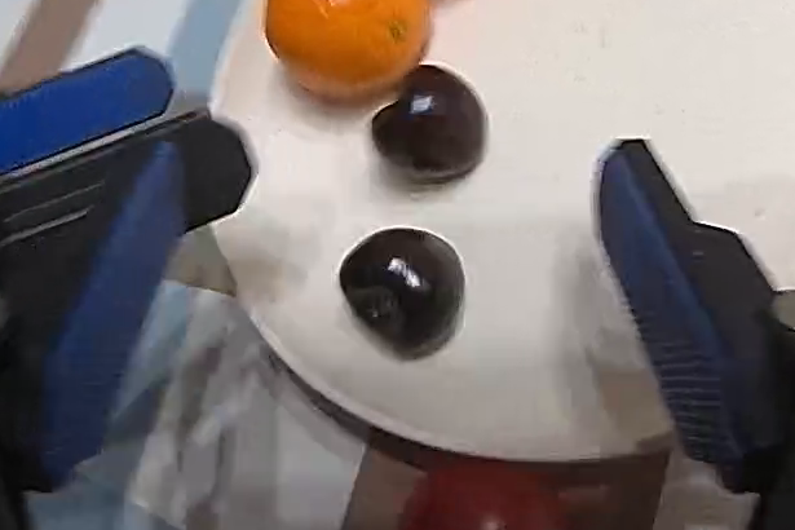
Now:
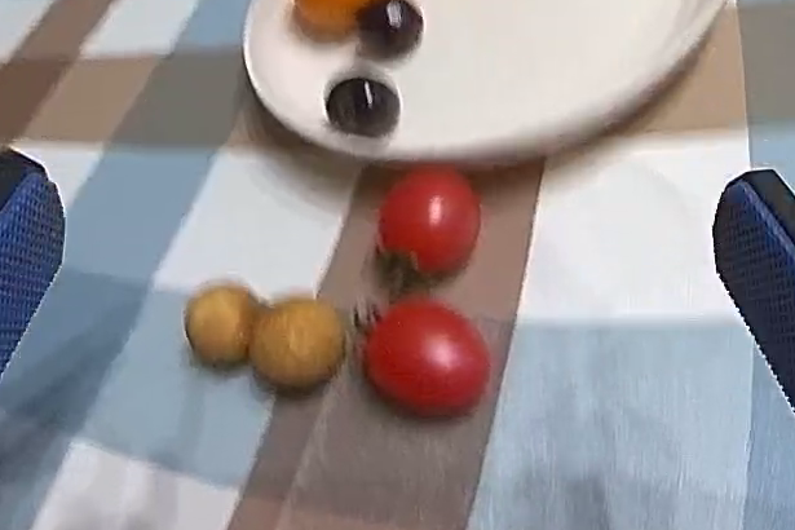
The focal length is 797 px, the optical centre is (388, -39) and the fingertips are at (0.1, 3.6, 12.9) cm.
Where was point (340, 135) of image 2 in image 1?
[371, 346]
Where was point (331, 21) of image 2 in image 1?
[339, 84]
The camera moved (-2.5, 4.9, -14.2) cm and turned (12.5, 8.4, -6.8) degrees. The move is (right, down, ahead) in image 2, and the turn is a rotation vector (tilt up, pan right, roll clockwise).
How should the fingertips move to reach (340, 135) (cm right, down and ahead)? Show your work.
Same point in image 1: (371, 346)
Lens distortion: large, but it has little effect on this depth
Corrected for the turn = (371, 346) rotated by (-12.5, -8.4, 6.8) degrees = (176, 588)
Shift in y = 588 - 135 = 453 px
Pixels from centre = 588 - (-39) = 627 px
Depth = (focal length · move down - pixels from centre · move ahead) / shift = (797 · 4.9 - 627 · (-14.2)) / 453 = (3905.3 - (-8903.4)) / 453 = 12808.7 / 453 = 28.3 cm
Right of the camera = (x - centre x) · depth / focal length = (340 - 388) · 28.3 / 797 = -1.7 cm
Down from the camera = (y - centre y) · depth / focal length = (135 - (-39)) · 28.3 / 797 = 6.2 cm
From the fingertips = (right, down, depth) - fingertips = (-1.7, 6.2, 28.3) - (0.1, 3.6, 12.9) = (-1.8, 2.6, 15.4) cm
Would closing now pinch that exact spot? no
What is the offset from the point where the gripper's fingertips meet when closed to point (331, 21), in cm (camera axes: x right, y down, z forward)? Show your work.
Same point in image 1: (339, 84)
Lens distortion: small
Corrected for the turn = (339, 84) rotated by (-12.5, -8.4, 6.8) degrees = (186, 261)
Shift in y = 261 - 21 = 240 px
Pixels from centre = 261 - (-39) = 300 px
Depth = (focal length · move down - pixels from centre · move ahead) / shift = (797 · 4.9 - 300 · (-14.2)) / 240 = (3905.3 - (-4260)) / 240 = 8165.3 / 240 = 34.0 cm
Right of the camera = (x - centre x) · depth / focal length = (331 - 388) · 34.0 / 797 = -2.4 cm
Down from the camera = (y - centre y) · depth / focal length = (21 - (-39)) · 34.0 / 797 = 2.6 cm
From the fingertips = (right, down, depth) - fingertips = (-2.4, 2.6, 34.0) - (0.1, 3.6, 12.9) = (-2.5, -1.0, 21.1) cm
Would closing now pinch that exact spot? no
